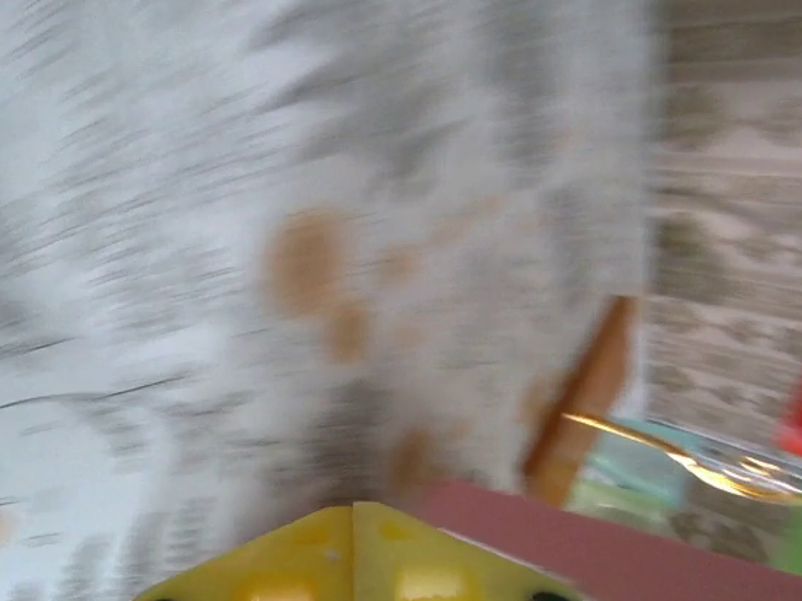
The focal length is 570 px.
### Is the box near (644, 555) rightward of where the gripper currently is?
yes

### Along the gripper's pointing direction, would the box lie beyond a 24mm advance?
yes

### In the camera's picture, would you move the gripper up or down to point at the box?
down

